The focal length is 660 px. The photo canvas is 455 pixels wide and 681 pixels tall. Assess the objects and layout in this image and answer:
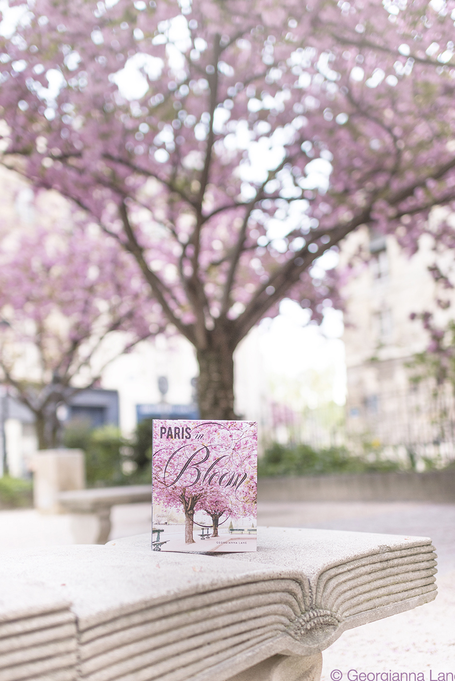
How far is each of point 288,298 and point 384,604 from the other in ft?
26.4

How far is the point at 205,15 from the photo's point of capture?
5629mm

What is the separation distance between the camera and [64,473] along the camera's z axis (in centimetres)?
1254

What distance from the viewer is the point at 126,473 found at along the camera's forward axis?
50.0 feet

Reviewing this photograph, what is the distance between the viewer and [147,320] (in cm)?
1363

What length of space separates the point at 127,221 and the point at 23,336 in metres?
7.72

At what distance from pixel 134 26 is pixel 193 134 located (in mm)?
1857

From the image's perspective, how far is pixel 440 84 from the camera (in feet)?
21.6

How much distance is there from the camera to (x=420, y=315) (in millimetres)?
8080

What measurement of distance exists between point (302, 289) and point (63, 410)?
17135 mm

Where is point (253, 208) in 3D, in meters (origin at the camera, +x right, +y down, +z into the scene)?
(0.30, -1.55, 7.69)

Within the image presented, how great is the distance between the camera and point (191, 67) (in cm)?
665

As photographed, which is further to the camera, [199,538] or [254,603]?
[199,538]

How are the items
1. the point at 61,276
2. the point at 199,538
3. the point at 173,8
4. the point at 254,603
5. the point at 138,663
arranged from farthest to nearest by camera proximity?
1. the point at 61,276
2. the point at 173,8
3. the point at 199,538
4. the point at 254,603
5. the point at 138,663

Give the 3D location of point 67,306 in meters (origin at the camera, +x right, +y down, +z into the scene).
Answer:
(-3.29, -0.70, 13.46)

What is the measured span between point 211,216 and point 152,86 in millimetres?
1518

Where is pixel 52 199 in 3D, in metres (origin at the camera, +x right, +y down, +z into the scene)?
(-5.73, -4.63, 21.50)

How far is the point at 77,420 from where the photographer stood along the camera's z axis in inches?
692

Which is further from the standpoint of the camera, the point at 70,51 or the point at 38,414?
the point at 38,414

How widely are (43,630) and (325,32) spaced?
18.2 ft

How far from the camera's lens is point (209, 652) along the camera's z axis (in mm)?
1300

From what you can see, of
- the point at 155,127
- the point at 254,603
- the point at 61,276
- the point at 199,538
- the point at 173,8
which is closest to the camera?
the point at 254,603

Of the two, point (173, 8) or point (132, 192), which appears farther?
point (132, 192)
